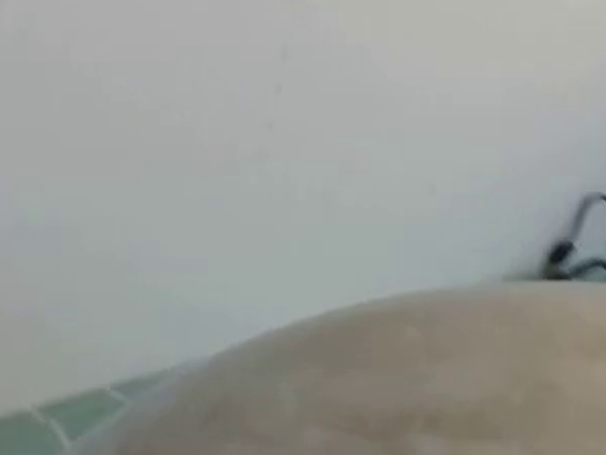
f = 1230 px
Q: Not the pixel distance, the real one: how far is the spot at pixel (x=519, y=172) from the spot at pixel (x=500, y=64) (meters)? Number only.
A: 0.14
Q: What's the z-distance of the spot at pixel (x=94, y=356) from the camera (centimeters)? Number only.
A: 63
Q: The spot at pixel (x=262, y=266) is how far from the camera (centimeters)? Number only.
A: 69
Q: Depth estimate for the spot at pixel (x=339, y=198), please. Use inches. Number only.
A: 27
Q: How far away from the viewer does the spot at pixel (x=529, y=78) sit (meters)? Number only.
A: 0.75
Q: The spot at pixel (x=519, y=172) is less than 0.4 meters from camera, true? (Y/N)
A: N
